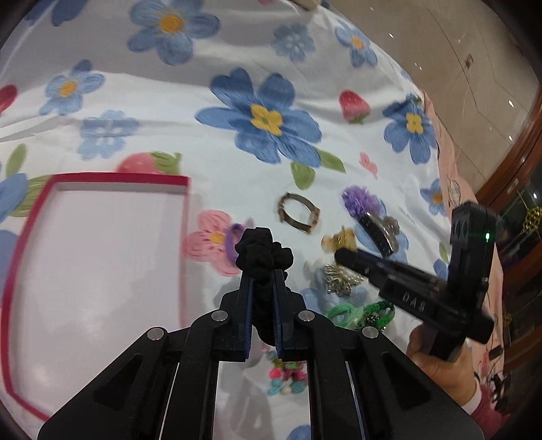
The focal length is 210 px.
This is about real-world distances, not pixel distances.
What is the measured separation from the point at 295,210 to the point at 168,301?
0.671 ft

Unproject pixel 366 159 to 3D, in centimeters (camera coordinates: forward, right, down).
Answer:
(51.7, 29.6, -17.7)

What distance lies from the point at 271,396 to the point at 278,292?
0.435 ft

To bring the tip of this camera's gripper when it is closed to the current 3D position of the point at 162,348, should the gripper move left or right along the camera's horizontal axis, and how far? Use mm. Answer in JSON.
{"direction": "left", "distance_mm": 35}

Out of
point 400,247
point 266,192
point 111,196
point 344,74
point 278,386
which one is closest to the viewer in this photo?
point 278,386

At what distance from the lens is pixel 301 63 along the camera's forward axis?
38.2 cm

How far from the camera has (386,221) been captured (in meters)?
0.330

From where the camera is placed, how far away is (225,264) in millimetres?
215

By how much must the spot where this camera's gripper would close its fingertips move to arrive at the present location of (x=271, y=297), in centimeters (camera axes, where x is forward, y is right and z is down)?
(-2.8, 0.6, 0.3)

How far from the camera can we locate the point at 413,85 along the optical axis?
0.536m

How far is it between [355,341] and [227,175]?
26.0cm

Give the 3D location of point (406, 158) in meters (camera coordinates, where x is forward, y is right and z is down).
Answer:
(0.526, 0.462, -0.205)

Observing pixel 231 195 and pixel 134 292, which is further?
pixel 231 195

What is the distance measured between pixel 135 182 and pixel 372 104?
62.6 cm

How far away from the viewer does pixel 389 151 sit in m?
0.528

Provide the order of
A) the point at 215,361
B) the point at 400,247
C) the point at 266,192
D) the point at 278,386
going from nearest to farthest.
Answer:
the point at 215,361 < the point at 278,386 < the point at 266,192 < the point at 400,247

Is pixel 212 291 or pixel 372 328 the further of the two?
pixel 212 291

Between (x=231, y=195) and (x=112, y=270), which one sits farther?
(x=231, y=195)

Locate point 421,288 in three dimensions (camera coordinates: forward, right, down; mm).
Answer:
(116, 119, 49)

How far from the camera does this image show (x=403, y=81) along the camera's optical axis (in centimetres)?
48.9

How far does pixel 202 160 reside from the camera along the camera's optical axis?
28.2cm

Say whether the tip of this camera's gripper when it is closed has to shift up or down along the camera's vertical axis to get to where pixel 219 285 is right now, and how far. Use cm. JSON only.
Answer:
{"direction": "down", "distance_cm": 2.7}

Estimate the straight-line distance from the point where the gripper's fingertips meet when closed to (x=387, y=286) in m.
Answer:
0.096

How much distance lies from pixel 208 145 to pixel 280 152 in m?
0.138

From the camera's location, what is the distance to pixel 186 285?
0.611 ft

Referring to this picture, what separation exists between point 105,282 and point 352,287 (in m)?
0.293

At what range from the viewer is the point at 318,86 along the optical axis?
0.433 meters
